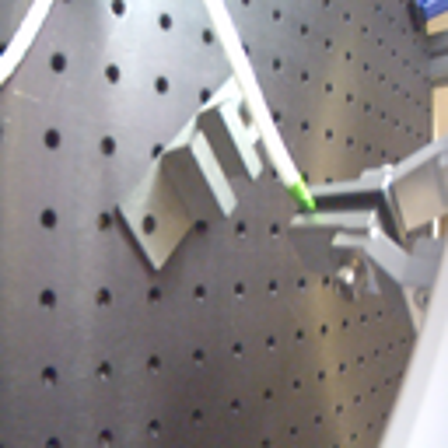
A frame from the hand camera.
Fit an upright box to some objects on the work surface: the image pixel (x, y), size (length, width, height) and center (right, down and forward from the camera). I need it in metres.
1. metal bracket: [190, 183]; [0.081, 0.032, 0.029]; [-0.008, -0.021, 0.170] m

